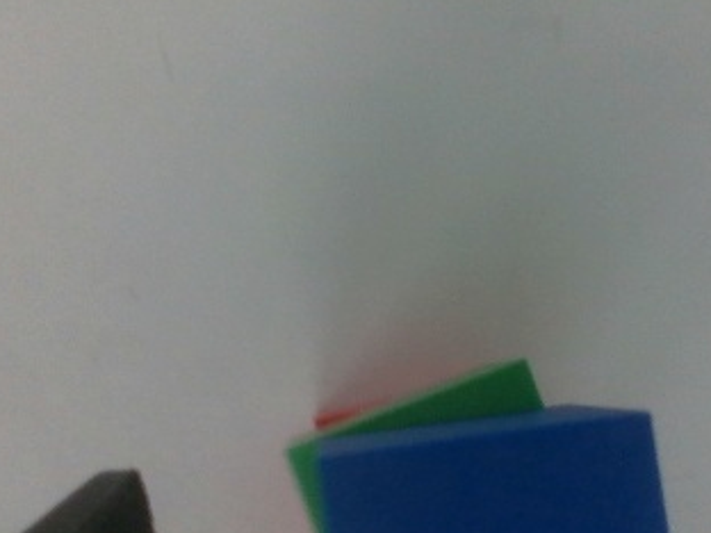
Input: How far away does the spot at pixel [438, 178] sit from the point where this was shot? Give it in millimeters. Digits only.
Output: 298
Input: Is the spot at pixel [342, 14] more distant from the camera than 140 mm? Write 1 for yes and 0 for no.
Output: 1
Input: Tell me the distance between the camera and the spot at pixel [372, 62]. Give it in millimeters. Digits only.
Output: 302
Input: What's the depth of the spot at pixel [311, 96] in this frame? Give it in millimeters. Digits only.
Output: 300
Input: How far is the spot at pixel [110, 156] from where the picture was taken? Give it in millimeters. Digits only.
Output: 297
